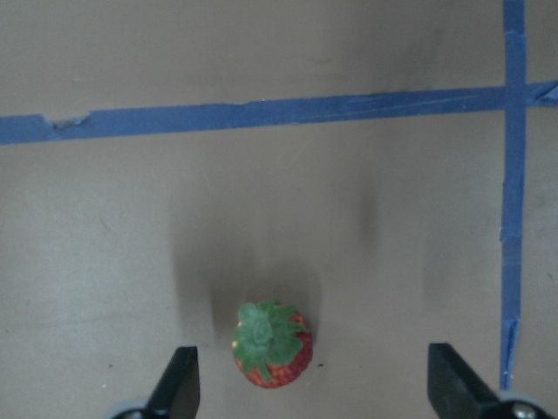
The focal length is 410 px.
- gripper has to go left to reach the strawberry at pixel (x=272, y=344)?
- Yes.
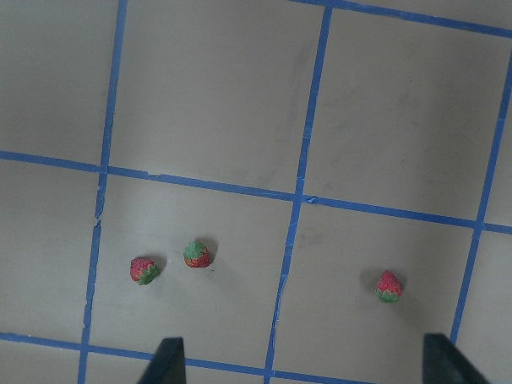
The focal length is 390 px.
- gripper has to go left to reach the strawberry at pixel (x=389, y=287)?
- No.
